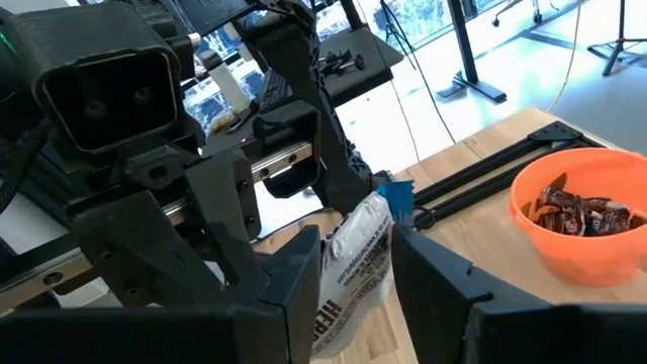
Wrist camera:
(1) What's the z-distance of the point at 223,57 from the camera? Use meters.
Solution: around 1.294 meters
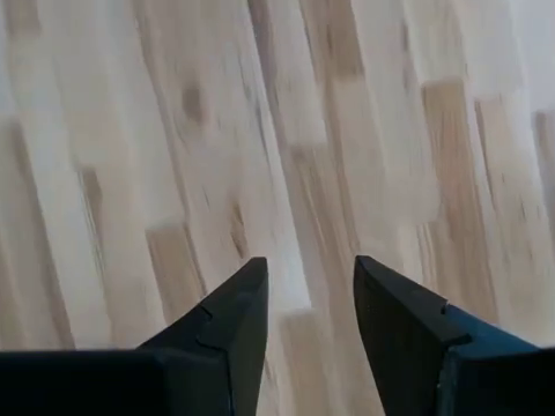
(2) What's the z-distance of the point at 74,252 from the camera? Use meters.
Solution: around 0.342 meters
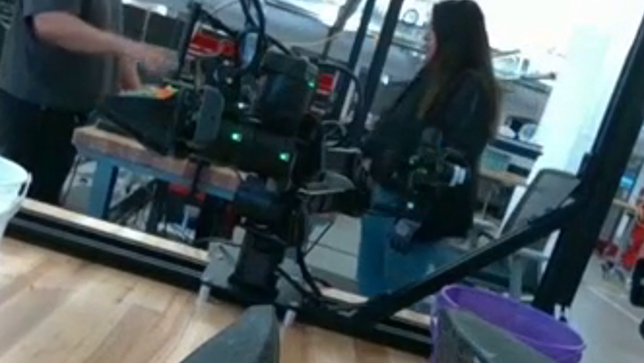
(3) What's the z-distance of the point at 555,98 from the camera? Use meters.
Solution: around 4.607 meters
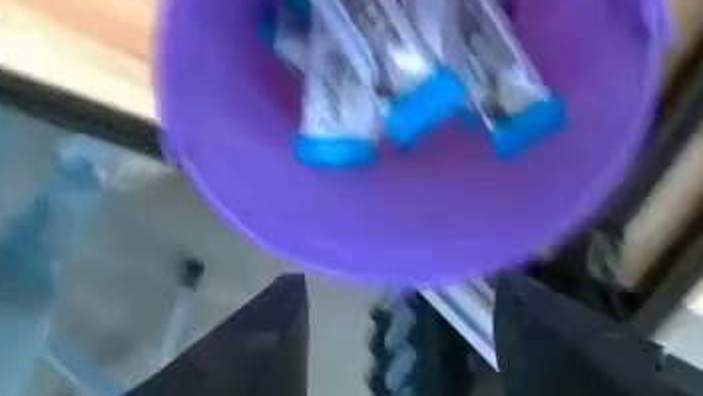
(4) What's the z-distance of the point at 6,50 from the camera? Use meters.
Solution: around 0.313 meters
